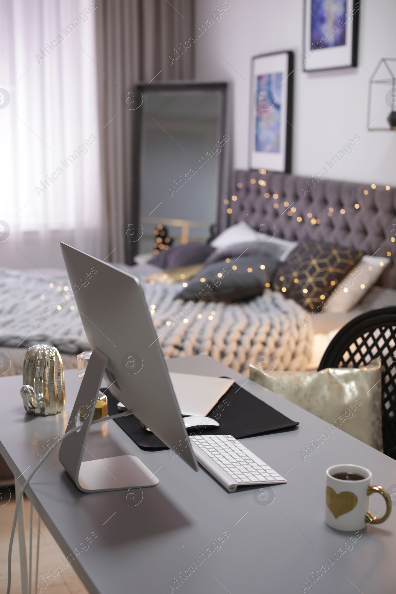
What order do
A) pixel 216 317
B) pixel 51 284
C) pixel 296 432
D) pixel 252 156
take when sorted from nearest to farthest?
1. pixel 296 432
2. pixel 216 317
3. pixel 51 284
4. pixel 252 156

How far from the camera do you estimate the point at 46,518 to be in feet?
3.14

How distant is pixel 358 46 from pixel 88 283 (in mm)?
2634

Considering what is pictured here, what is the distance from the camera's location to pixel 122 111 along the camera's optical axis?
185 inches

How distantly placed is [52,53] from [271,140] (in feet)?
6.03

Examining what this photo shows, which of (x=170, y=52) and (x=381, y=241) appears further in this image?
(x=170, y=52)

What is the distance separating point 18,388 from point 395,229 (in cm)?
204

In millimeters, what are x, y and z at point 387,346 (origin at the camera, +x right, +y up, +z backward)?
(527, -138, -1586)

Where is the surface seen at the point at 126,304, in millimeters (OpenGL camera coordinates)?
(-113, -12, -906)

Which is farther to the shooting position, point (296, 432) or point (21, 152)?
point (21, 152)

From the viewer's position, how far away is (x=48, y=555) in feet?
6.40

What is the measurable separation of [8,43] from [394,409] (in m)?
3.90

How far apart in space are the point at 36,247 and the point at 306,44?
248cm

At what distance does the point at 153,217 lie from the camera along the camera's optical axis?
4637 millimetres

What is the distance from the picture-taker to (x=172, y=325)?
8.17 feet

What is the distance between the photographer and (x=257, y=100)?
13.1 feet

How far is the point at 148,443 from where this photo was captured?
3.94ft

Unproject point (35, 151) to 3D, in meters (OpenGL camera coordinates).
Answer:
(-1.24, 1.12, -4.38)

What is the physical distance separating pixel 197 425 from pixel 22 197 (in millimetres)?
3552

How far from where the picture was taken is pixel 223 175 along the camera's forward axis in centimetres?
436

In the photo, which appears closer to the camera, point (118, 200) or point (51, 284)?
point (51, 284)

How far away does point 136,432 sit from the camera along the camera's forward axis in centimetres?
126

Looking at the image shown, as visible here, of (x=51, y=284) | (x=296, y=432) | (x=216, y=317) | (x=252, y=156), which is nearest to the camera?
(x=296, y=432)
